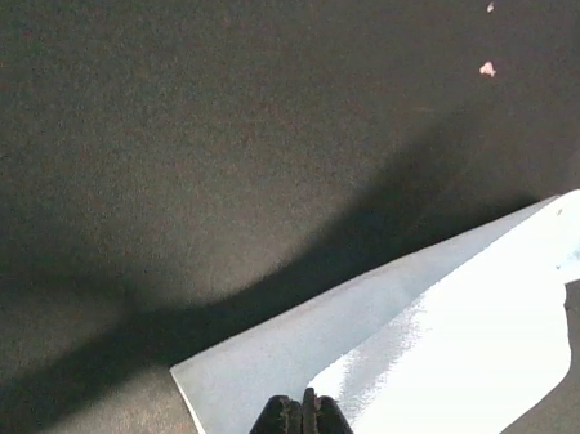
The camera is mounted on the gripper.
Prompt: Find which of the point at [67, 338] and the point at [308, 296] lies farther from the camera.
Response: point at [308, 296]

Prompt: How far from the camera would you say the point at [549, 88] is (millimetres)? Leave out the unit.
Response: 169

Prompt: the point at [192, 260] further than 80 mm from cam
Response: Yes

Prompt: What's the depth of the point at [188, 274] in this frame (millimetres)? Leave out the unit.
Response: 115

